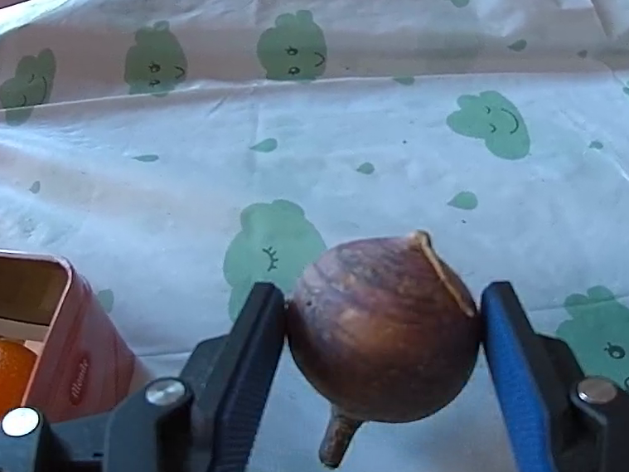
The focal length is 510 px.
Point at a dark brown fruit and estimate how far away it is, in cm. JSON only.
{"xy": [384, 336], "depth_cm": 10.3}
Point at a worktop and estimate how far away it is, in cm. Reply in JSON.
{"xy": [395, 129], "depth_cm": 27.1}
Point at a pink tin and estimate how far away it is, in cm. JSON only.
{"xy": [63, 320], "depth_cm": 12.0}
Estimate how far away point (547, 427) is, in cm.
7.2
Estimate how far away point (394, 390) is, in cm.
10.2
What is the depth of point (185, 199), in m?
0.223
